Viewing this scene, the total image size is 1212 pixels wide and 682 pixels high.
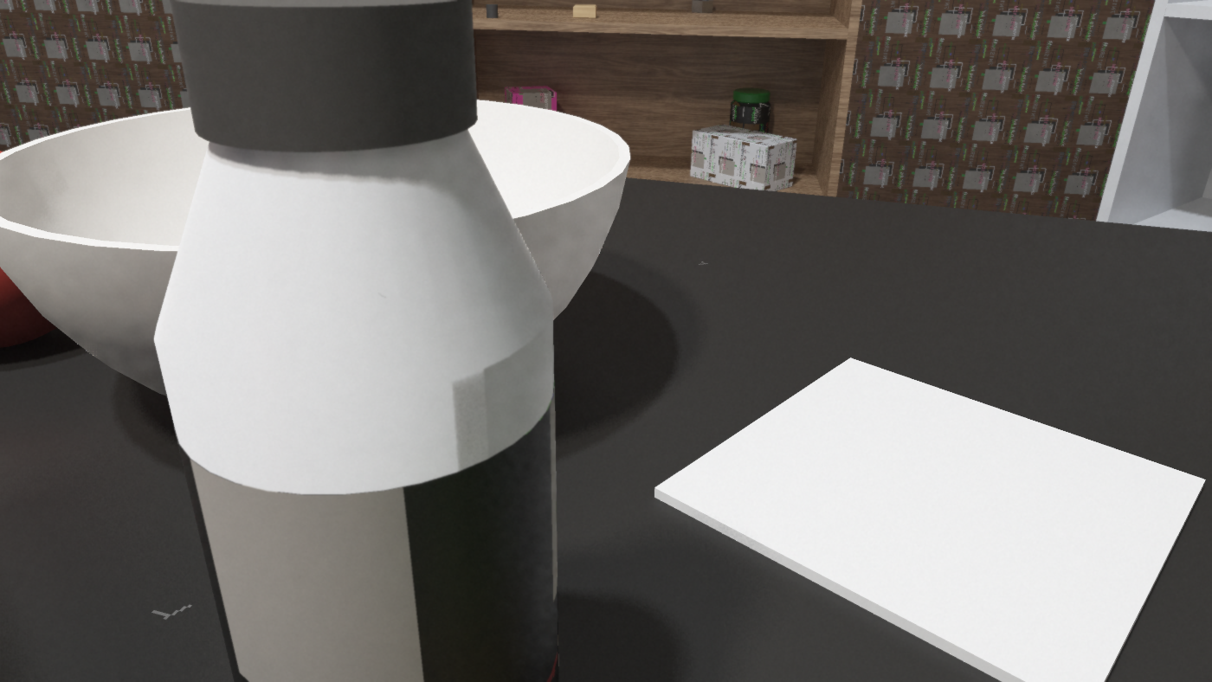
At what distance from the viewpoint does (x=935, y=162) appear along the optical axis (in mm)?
3149

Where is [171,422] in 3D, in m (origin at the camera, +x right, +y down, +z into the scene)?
(-0.118, 0.022, 0.234)

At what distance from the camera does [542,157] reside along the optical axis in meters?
0.294

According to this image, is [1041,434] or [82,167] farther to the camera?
[82,167]

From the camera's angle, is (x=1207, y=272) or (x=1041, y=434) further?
(x=1207, y=272)

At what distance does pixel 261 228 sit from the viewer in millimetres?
85

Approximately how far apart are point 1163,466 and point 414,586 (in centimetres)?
20.0

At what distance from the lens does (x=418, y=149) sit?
0.088 meters

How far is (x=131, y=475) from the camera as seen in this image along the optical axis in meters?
0.211

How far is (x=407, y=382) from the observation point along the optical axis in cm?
8.7

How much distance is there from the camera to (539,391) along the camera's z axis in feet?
0.336

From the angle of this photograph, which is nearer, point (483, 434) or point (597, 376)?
point (483, 434)

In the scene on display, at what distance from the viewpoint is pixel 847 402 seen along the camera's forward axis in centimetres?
24.3

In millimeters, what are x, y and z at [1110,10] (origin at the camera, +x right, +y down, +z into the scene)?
(1678, -1099, 2867)

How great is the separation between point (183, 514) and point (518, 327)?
0.140m

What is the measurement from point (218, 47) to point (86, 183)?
21.3cm
